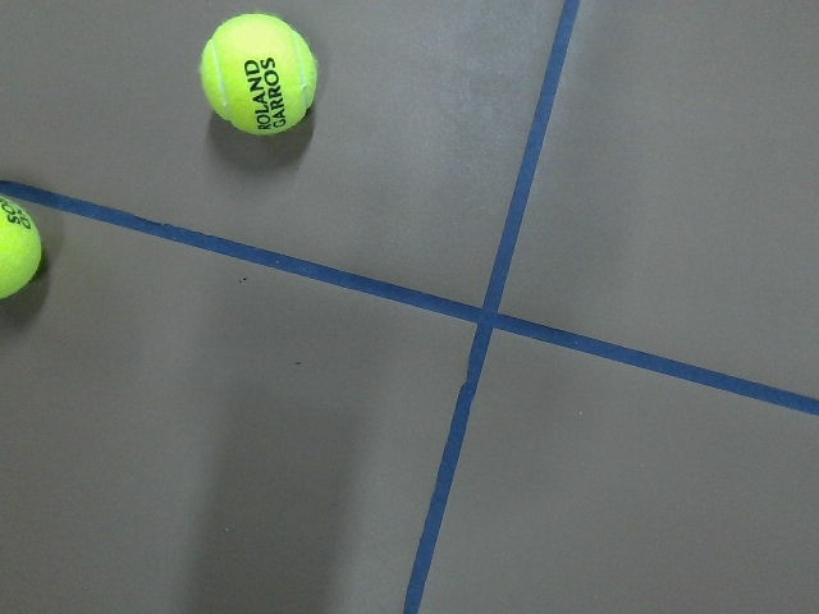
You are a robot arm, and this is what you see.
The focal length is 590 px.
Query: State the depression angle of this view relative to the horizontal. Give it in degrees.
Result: 85
